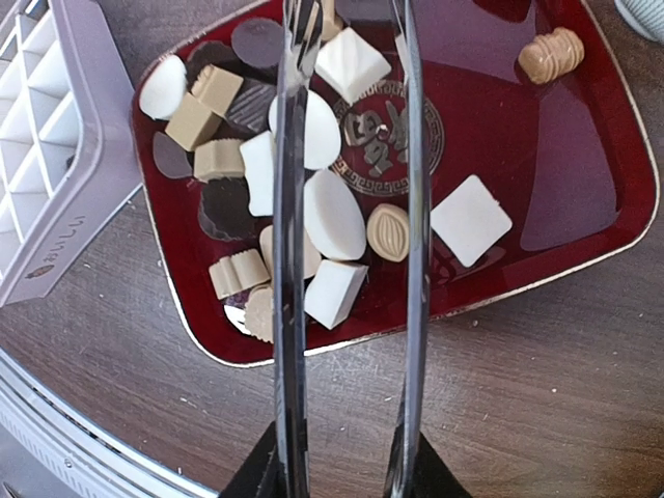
Quick one: depth of the spot at (521, 419) in cm? Answer: 15.4 cm
Quick one: depth of the spot at (73, 246) in cm? Answer: 18.5 cm
Quick one: depth of the spot at (380, 271) in cm? Answer: 15.9 cm
Quick one: depth of the spot at (633, 288) in cm? Answer: 13.7 cm
